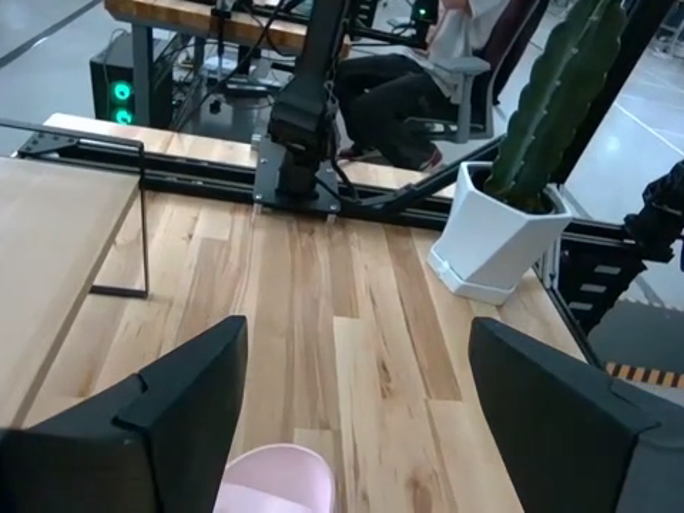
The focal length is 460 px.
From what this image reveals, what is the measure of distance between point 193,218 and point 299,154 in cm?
17.2

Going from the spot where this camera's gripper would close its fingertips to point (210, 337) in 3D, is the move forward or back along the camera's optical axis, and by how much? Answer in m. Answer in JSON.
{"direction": "back", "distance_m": 0.019}

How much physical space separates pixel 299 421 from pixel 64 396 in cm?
20.7

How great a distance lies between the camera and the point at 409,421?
45.2 centimetres

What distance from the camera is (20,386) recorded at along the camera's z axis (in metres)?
0.237

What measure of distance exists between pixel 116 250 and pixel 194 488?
0.534 m

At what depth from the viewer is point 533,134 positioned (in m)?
0.516

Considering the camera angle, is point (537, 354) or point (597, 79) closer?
point (537, 354)

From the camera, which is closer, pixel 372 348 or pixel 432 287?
pixel 372 348

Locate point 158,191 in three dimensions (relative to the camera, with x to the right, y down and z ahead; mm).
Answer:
(-263, -93, 654)

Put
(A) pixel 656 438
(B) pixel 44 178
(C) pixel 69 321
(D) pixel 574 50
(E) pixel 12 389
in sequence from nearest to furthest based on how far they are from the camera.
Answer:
(A) pixel 656 438, (E) pixel 12 389, (C) pixel 69 321, (B) pixel 44 178, (D) pixel 574 50

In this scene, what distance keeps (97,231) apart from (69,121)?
0.519m

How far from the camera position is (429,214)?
28.78 inches

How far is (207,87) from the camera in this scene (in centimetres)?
265.6

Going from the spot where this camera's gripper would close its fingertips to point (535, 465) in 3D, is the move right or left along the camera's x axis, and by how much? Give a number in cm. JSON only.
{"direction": "right", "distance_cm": 2.8}

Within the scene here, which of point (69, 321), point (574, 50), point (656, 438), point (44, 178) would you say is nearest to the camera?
point (656, 438)

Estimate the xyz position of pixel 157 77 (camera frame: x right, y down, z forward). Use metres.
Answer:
(-0.802, -0.777, 1.977)

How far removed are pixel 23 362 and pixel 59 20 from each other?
14.246ft

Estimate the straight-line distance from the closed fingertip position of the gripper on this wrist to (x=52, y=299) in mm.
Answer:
260

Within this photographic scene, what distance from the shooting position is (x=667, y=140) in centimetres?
392.7

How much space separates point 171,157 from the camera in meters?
0.695

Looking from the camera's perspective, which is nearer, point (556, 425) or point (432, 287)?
point (556, 425)

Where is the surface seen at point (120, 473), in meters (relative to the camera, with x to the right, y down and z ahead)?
(-0.025, 0.024, 0.050)

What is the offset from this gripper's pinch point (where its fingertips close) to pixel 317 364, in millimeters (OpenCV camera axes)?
(-33, 92, 370)

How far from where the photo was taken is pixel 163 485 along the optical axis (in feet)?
0.200

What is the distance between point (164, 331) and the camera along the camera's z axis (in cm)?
46.8

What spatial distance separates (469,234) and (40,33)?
12.834ft
